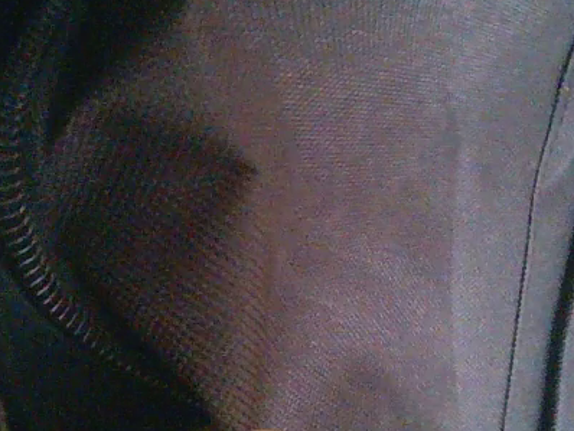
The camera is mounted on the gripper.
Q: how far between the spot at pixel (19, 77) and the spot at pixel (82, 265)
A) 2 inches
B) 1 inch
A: B) 1 inch
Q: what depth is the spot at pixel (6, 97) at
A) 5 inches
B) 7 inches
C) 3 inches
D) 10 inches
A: C) 3 inches
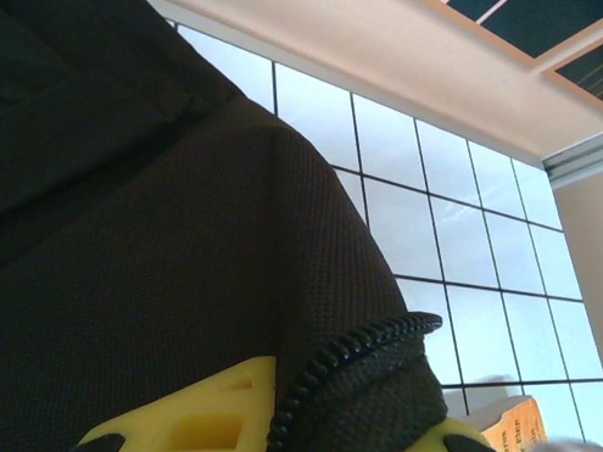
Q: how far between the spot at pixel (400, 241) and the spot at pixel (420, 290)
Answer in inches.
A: 2 inches.
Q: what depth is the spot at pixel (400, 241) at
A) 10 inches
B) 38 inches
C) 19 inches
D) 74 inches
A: C) 19 inches
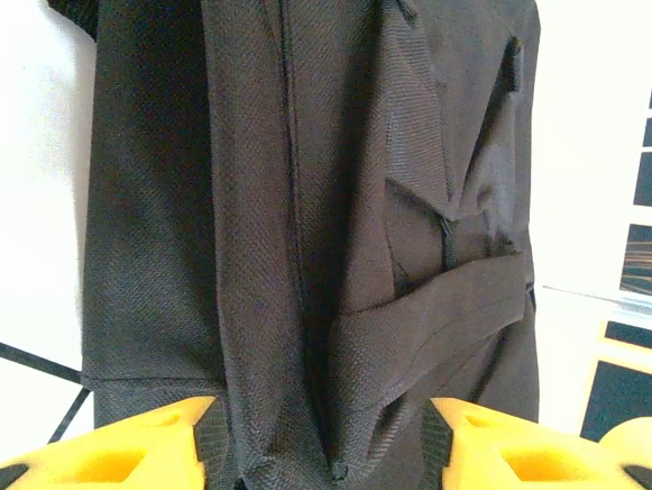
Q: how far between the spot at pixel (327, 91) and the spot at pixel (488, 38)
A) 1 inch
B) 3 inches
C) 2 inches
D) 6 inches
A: D) 6 inches
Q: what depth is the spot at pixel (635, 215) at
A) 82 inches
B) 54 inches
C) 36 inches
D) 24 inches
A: D) 24 inches
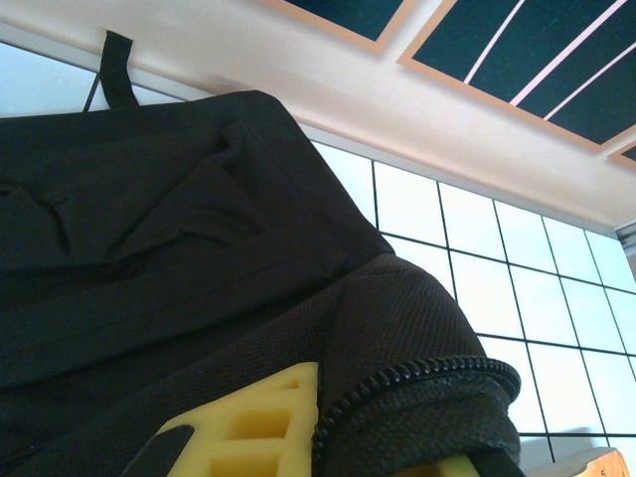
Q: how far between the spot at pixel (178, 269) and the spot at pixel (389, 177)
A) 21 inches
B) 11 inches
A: B) 11 inches
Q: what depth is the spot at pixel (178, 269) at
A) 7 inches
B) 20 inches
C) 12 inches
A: C) 12 inches
